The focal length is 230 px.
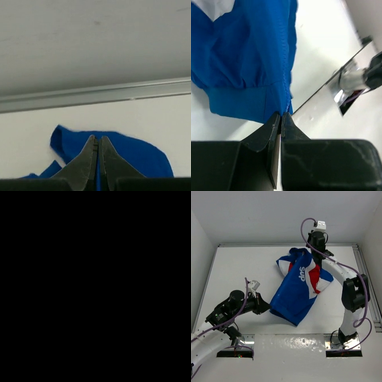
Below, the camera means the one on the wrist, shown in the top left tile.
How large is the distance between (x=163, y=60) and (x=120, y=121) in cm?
16.2

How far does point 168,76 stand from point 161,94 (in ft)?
0.23

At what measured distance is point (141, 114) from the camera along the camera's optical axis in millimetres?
439

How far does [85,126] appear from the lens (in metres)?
0.44

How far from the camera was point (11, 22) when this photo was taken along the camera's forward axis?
15.98 inches

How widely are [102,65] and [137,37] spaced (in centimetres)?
10.0

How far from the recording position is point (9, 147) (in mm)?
444

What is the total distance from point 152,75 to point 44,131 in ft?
0.87

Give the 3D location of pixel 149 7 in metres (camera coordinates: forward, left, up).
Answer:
(0.380, -0.090, 0.147)

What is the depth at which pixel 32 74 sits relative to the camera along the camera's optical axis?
51.2 cm

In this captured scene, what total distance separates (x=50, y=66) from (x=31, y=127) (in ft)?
0.45

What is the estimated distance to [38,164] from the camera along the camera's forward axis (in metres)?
0.41

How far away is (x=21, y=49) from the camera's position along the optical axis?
0.46 meters

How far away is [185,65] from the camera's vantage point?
1.600 feet

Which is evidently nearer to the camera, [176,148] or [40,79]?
[176,148]

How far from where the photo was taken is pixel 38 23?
0.41 metres

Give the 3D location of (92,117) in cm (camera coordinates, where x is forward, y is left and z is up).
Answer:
(45.2, 0.7, -4.4)

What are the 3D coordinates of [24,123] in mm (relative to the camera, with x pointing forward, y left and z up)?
(472, 148, -59)

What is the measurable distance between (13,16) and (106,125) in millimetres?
258

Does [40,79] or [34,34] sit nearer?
[34,34]
